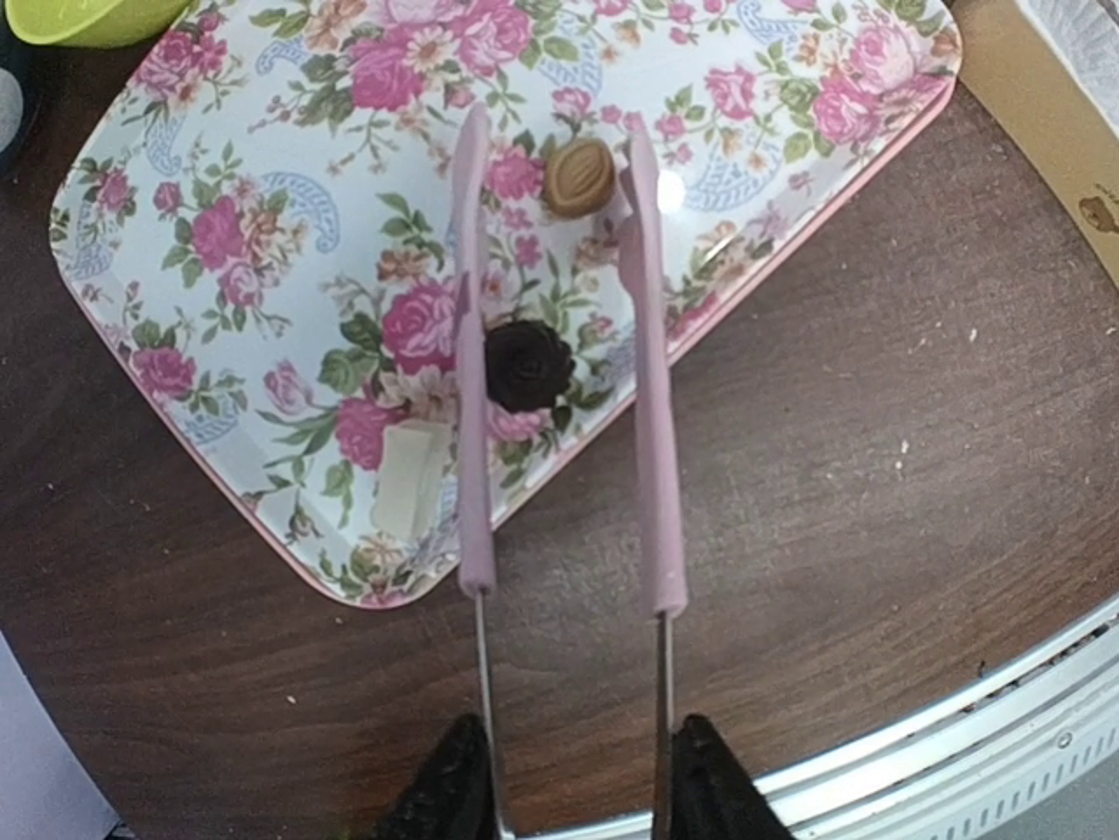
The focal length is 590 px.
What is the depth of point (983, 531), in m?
0.197
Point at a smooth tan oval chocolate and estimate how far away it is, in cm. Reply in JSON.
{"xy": [579, 175], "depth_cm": 16.5}
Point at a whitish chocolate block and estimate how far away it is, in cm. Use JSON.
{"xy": [406, 478], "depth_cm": 17.0}
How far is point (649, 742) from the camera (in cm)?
21.6
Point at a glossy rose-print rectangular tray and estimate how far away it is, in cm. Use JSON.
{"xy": [228, 228], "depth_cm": 17.3}
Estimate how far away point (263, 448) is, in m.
0.188
